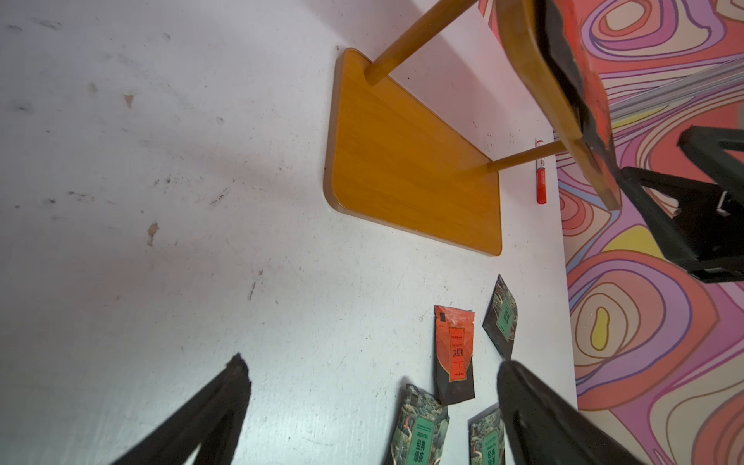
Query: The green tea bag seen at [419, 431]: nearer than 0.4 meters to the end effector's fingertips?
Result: yes
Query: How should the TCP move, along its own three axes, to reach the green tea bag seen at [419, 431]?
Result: right by 0.040 meters / down by 0.161 meters / forward by 0.064 meters
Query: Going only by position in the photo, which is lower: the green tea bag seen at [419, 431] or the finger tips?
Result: the green tea bag seen at [419, 431]
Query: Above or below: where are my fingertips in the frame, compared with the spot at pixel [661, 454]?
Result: above
